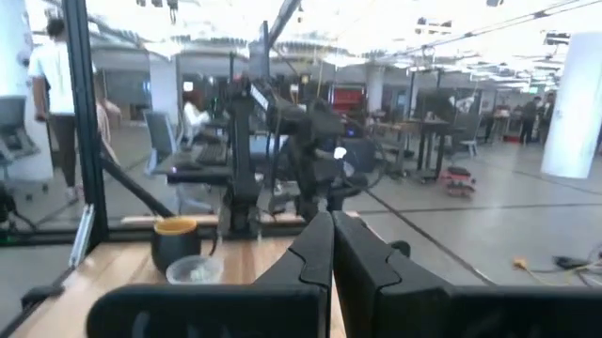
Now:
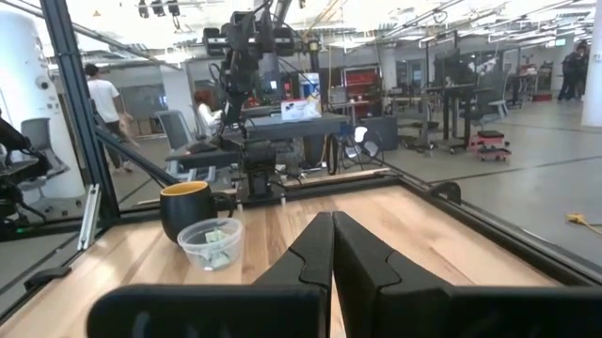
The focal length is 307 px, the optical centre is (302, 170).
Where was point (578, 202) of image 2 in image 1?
[524, 247]
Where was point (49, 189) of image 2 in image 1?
[15, 169]
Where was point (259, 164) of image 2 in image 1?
[243, 201]
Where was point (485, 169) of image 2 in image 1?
[451, 204]
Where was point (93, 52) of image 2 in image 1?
hidden
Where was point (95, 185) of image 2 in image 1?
[90, 205]
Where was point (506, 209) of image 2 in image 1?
[462, 247]
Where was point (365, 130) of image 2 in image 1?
[344, 151]
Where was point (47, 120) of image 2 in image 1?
[24, 99]
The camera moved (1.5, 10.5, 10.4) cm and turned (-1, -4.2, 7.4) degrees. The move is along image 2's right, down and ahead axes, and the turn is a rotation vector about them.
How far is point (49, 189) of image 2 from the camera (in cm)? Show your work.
In image 1: (15, 169)
Lens distortion: small
With the camera's turn undone = (15, 169) rotated by (1, 4.2, -7.4) degrees = (56, 197)
Disparity in y = 197 − 189 = 8 px, too small to triangulate
Depth by eye ≈ 343.2 cm
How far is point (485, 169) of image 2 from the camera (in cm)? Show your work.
In image 1: (451, 204)
Lens distortion: small
With the camera's turn undone = (451, 204) rotated by (1, 4.2, -7.4) degrees = (483, 178)
Disparity in y = 178 − 169 = 9 px, too small to triangulate
Depth by eye ≈ 323.9 cm
